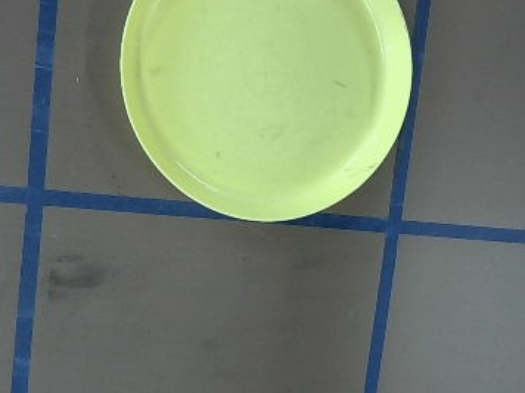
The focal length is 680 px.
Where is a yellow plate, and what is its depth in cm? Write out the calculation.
Location: (266, 53)
Endpoints: (121, 66), (410, 66)
Span in pixels = 410 − 121 = 289 px
Actual span ≈ 18.4 cm
Depth = focal length × actual span / span in pixels = 680 × 18.4 / 289 = 43.3 cm
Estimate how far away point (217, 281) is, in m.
0.45
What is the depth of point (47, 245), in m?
0.42
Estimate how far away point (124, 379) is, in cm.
44.2
